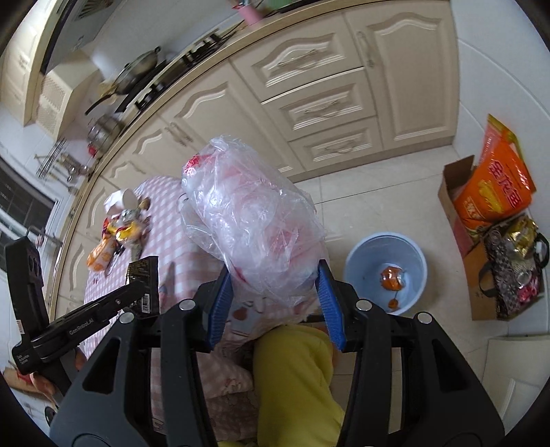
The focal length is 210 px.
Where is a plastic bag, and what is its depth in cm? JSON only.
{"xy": [243, 213], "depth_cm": 10.7}
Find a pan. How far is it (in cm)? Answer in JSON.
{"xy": [138, 68], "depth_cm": 74.5}
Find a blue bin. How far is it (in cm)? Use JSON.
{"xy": [381, 250], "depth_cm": 63.7}
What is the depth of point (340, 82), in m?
0.62
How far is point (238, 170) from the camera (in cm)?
11.5
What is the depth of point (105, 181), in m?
1.12
